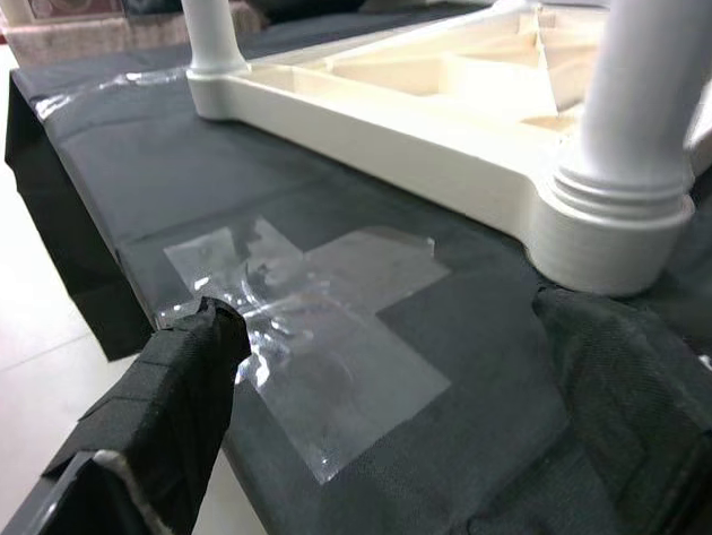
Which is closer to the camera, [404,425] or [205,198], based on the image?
[404,425]

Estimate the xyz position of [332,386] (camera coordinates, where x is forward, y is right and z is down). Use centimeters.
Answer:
(15.9, -0.8, 4.1)

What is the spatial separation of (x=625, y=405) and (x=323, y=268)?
15.5 centimetres

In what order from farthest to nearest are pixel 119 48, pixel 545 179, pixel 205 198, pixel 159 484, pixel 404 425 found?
pixel 119 48 > pixel 205 198 > pixel 545 179 > pixel 404 425 > pixel 159 484

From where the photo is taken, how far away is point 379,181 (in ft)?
0.932

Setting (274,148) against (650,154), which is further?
(274,148)

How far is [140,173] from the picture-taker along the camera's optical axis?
312 mm

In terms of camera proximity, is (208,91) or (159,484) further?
(208,91)

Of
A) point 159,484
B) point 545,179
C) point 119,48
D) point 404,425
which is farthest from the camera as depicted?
point 119,48

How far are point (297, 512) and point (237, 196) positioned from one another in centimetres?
19.8

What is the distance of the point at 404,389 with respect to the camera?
0.509 ft

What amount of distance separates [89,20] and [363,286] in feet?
3.725

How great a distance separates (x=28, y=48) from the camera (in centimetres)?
95.5

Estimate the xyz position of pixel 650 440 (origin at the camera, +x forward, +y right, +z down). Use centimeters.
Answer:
(6.6, 4.3, 2.5)

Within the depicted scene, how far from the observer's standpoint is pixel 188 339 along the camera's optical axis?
0.260 feet

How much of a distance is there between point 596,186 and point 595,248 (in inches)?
0.96

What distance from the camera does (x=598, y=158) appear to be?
169 millimetres

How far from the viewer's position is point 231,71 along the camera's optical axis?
0.391 meters

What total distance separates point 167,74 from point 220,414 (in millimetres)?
547

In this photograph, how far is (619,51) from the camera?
0.496ft

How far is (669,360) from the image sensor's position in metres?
0.067

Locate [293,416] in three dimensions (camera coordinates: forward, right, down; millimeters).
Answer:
(149, -20, 49)

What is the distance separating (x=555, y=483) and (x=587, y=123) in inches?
4.98
